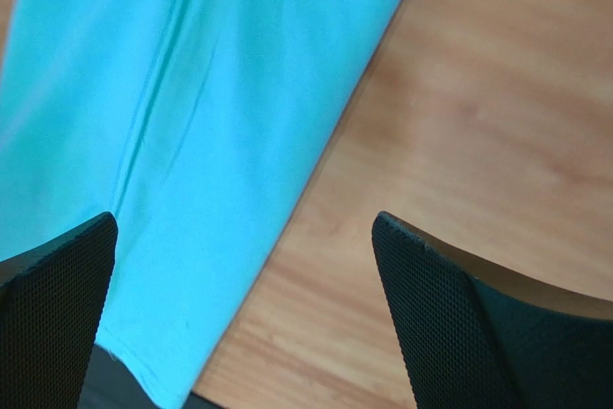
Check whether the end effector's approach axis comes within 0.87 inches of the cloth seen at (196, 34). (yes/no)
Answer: no
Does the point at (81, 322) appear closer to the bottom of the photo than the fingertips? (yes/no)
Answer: Yes.
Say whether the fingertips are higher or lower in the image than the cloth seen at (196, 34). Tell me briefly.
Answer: In the image, the fingertips appear lower than the cloth seen at (196, 34).
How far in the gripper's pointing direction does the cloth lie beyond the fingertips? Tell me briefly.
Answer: Close to 5.7 inches.
